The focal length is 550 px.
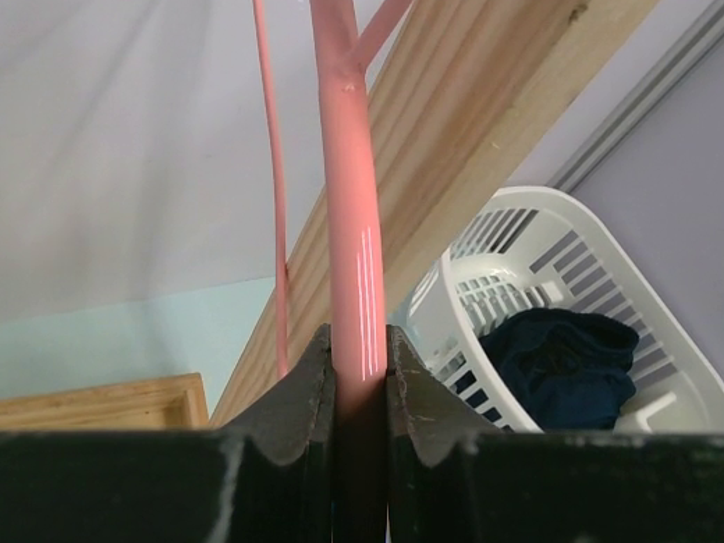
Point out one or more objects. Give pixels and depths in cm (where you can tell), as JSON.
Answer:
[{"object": "dark navy shorts", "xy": [563, 371], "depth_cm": 67.7}, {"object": "pink hanger", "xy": [352, 185]}, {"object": "white basket", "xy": [699, 386], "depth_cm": 66.8}]

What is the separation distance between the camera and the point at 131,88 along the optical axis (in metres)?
0.376

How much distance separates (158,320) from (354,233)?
0.548 metres

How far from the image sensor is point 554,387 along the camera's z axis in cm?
66.1

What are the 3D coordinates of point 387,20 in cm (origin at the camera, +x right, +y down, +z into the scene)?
(0.5, -5.3, 11.3)

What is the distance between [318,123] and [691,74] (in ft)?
1.541

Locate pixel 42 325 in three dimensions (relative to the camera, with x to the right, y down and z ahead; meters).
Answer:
(-0.326, 0.055, 0.555)

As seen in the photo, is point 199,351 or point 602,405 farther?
point 602,405

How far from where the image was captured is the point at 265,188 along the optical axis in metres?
0.536

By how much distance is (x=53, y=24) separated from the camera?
12.54 inches

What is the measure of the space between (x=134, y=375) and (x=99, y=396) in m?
0.071

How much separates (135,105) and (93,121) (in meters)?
0.031

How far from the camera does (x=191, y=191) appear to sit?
49.3cm

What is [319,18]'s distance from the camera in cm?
12.0

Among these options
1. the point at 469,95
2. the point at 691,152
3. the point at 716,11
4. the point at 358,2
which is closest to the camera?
the point at 469,95

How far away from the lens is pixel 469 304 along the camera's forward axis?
0.754m

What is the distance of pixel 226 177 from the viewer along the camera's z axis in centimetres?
49.7

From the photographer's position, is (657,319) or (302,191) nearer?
(302,191)
